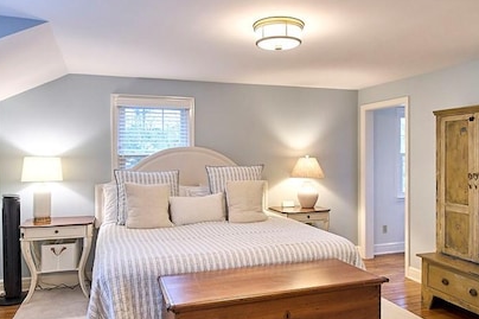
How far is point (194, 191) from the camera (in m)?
4.352
